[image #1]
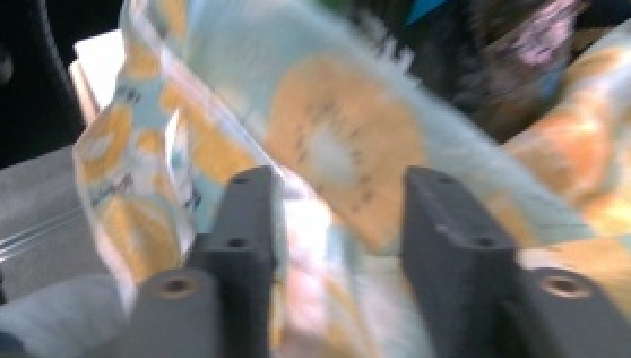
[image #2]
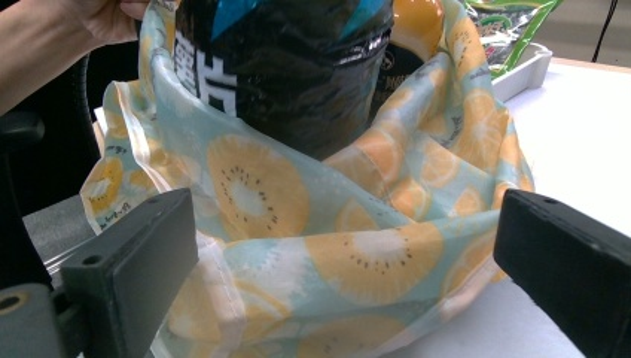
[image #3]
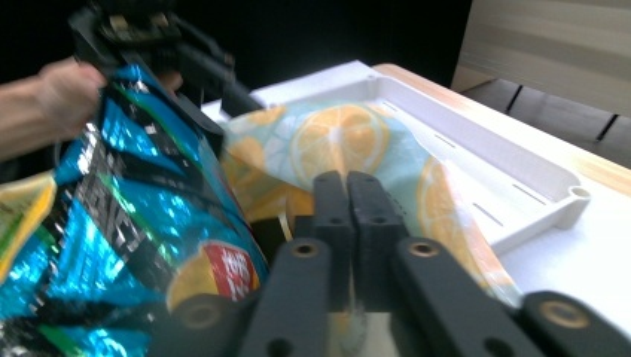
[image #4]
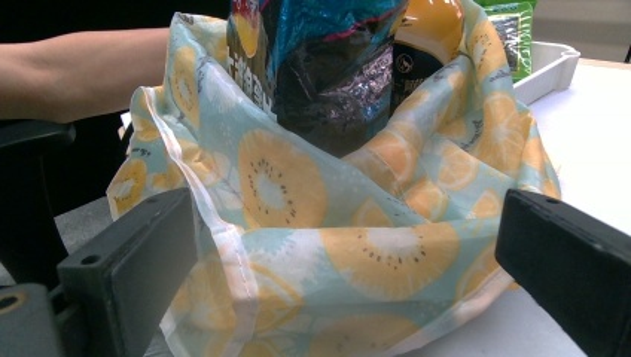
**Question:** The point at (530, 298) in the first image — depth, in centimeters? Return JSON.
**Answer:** {"result_cm": 6.4}

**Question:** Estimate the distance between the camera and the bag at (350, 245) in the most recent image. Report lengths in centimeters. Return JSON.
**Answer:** {"result_cm": 11.3}

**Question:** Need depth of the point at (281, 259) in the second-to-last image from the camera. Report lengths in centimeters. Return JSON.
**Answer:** {"result_cm": 6.5}

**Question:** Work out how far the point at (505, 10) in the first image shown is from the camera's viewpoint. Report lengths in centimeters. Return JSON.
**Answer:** {"result_cm": 10.4}

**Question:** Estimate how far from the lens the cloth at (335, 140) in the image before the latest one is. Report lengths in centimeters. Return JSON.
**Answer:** {"result_cm": 12.5}

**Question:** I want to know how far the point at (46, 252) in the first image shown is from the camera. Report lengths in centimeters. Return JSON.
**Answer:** {"result_cm": 139.7}

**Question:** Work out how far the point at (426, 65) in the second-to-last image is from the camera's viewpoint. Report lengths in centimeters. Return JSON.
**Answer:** {"result_cm": 127.6}

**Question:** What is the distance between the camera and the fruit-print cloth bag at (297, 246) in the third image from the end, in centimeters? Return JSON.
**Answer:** {"result_cm": 10.7}

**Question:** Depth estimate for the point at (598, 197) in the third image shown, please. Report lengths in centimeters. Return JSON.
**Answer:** {"result_cm": 30.8}

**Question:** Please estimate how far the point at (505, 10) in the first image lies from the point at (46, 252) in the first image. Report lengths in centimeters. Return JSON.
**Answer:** {"result_cm": 155.4}

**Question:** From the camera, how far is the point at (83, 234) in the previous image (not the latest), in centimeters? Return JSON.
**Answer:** {"result_cm": 8.0}

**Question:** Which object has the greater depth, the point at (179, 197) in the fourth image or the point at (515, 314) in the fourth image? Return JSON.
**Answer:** {"result": "point at (515, 314) in the fourth image"}

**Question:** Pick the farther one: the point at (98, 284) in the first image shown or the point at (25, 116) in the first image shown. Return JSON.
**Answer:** {"result": "point at (25, 116) in the first image shown"}

